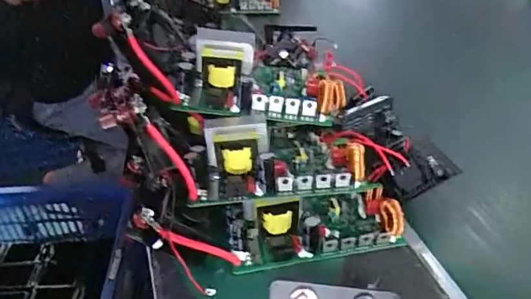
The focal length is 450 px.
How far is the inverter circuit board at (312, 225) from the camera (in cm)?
49.8
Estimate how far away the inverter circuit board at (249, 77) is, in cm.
54.7
